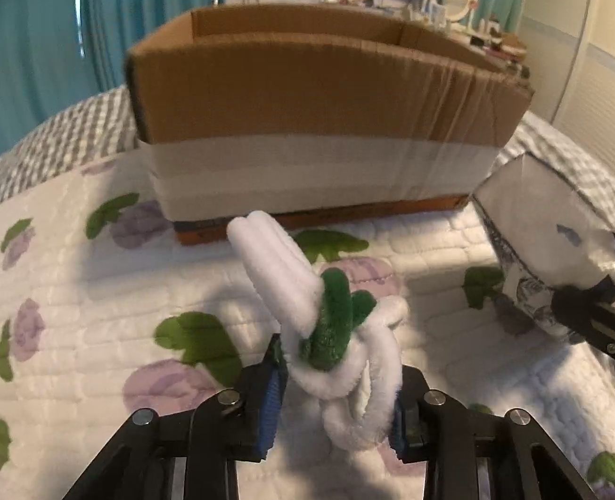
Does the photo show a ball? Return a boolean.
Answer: false
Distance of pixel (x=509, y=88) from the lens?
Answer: roughly 11.0 cm
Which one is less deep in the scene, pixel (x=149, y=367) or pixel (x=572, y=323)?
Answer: pixel (x=572, y=323)
